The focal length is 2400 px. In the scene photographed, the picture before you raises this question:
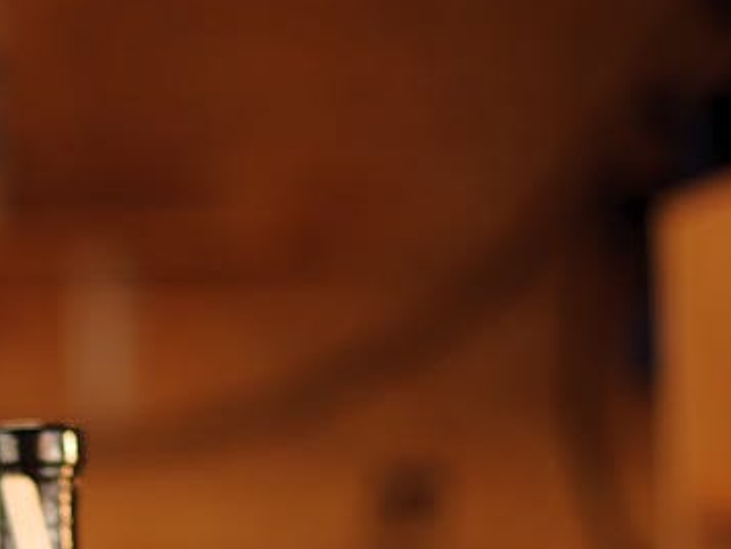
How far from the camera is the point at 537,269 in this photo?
3.09 meters

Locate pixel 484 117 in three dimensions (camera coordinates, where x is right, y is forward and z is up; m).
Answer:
(0.14, 3.10, 0.20)

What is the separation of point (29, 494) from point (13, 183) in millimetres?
2167

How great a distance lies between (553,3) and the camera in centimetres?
312

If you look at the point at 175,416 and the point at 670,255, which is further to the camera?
the point at 175,416

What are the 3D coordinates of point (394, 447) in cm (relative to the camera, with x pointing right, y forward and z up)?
(3, 306, -22)

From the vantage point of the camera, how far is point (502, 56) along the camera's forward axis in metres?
3.11

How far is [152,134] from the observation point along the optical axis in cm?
303

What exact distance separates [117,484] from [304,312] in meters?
0.32

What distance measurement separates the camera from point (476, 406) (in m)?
3.08

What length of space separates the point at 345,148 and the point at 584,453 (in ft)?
1.58

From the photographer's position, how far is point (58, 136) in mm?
2999

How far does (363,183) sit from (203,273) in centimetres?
24

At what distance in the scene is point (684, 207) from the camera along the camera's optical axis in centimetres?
232

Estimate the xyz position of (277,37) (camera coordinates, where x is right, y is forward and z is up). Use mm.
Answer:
(-111, 3064, 297)

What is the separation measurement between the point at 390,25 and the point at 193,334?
46 cm

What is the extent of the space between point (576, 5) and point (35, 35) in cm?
68

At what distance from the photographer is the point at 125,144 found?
3.01 m

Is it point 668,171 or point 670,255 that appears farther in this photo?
point 668,171

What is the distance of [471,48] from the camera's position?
310 centimetres
